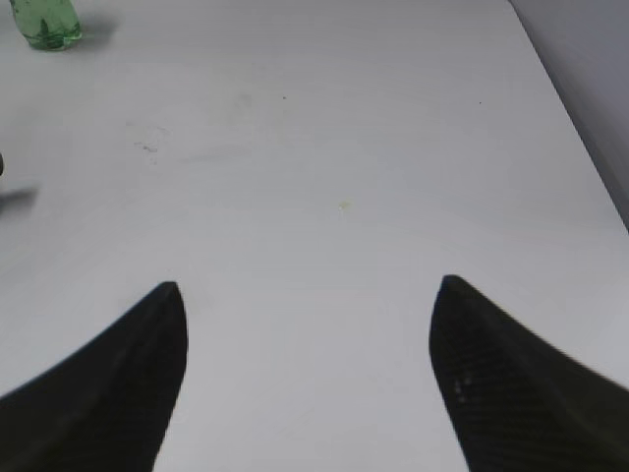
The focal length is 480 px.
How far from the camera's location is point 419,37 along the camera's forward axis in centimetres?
55.1

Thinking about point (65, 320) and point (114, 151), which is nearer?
point (65, 320)

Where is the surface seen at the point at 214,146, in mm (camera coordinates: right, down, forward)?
(-92, -65, 436)

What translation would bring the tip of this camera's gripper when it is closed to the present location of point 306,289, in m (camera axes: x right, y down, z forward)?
(-0.006, 0.027, 0.230)

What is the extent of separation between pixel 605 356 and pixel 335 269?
19.3cm

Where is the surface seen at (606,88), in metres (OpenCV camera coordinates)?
(0.288, -0.129, 0.482)

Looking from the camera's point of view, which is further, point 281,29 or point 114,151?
point 281,29

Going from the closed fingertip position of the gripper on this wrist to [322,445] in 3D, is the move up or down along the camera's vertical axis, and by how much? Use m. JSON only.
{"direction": "down", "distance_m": 0.110}

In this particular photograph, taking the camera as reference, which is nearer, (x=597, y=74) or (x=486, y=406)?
(x=486, y=406)

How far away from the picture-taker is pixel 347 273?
36.1 centimetres

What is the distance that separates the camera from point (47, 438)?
0.202 ft

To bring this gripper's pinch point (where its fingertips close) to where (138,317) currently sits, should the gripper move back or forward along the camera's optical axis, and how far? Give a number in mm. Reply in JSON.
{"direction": "back", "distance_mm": 23}

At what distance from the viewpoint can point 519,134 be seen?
0.459 meters

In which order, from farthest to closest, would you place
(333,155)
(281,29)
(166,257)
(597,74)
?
(281,29) > (597,74) > (333,155) > (166,257)

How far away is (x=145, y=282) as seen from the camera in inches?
13.77

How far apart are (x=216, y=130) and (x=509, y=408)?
403 mm

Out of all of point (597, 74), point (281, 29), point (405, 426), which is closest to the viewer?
point (405, 426)

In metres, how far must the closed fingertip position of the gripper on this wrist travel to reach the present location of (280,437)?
0.200

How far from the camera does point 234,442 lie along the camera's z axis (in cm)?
28.8

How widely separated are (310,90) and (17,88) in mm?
285

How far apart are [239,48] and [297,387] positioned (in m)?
0.372

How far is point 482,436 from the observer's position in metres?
0.095

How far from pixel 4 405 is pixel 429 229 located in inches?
13.63

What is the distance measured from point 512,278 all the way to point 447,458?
142mm

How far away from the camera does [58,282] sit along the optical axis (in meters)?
0.347

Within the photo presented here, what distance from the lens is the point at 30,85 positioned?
0.476 m

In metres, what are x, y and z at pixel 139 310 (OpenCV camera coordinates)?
(-0.037, 0.019, 0.101)
